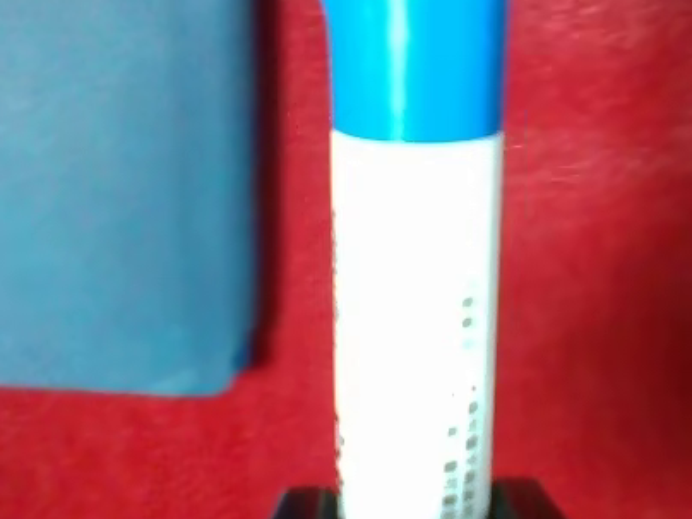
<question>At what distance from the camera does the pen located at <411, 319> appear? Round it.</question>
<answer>0.09 m</answer>
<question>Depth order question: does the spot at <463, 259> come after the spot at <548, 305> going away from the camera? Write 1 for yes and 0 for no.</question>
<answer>0</answer>
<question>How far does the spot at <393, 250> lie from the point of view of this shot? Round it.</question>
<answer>0.09 m</answer>
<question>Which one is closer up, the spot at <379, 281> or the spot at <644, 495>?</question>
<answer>The spot at <379, 281></answer>
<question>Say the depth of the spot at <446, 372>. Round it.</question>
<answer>0.09 m</answer>
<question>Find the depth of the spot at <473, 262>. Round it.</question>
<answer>0.09 m</answer>
